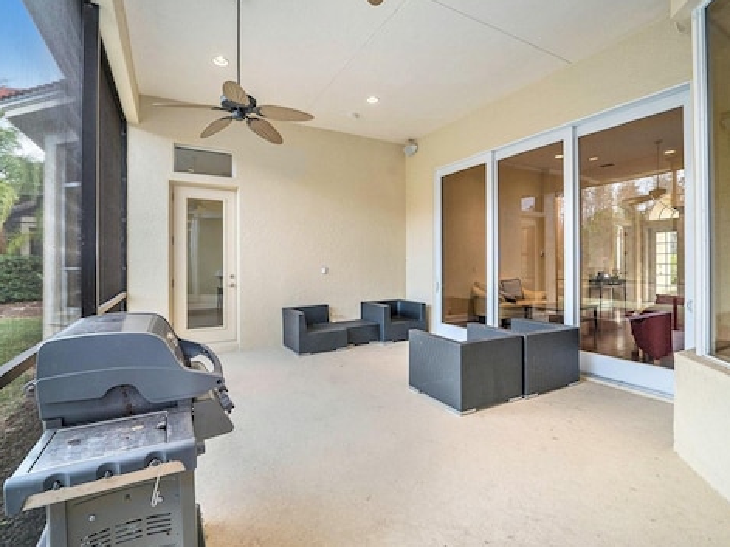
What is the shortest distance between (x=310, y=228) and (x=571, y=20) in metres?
3.99

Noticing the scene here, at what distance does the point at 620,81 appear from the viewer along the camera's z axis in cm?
364

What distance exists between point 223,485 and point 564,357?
320 cm

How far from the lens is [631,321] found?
12.6ft

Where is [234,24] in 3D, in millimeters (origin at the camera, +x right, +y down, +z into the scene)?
(-1178, -2250, 3213)

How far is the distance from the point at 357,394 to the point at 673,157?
3.71 m

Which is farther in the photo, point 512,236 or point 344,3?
point 512,236

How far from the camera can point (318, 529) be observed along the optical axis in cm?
176

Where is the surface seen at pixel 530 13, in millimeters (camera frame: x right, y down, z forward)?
(1435, -2273, 3186)

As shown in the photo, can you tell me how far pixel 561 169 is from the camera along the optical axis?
430 centimetres

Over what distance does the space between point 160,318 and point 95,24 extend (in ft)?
8.20

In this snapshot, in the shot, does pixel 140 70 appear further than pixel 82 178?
Yes

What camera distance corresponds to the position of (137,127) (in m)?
4.55

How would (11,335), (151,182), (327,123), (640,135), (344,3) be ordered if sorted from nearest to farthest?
(11,335) → (344,3) → (640,135) → (151,182) → (327,123)

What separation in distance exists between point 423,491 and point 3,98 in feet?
8.50

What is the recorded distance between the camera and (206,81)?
4.27m

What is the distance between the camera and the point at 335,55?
3753 millimetres

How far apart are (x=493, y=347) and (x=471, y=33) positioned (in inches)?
115

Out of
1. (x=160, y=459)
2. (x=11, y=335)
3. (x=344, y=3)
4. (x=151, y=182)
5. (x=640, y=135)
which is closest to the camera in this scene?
(x=160, y=459)

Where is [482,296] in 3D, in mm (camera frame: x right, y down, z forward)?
(1705, 327, 5418)

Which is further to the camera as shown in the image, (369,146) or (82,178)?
(369,146)

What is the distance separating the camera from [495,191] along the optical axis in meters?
5.07

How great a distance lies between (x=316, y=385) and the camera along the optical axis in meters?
3.79
